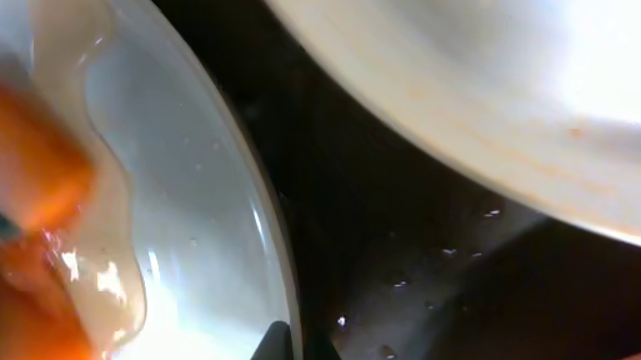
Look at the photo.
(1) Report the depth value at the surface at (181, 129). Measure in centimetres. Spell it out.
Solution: ten centimetres
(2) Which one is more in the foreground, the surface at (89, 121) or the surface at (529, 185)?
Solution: the surface at (529, 185)
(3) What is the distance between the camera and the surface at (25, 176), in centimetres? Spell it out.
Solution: ten centimetres
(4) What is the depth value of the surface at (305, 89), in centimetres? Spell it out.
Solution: nine centimetres
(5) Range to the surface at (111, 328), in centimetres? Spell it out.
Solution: eleven centimetres
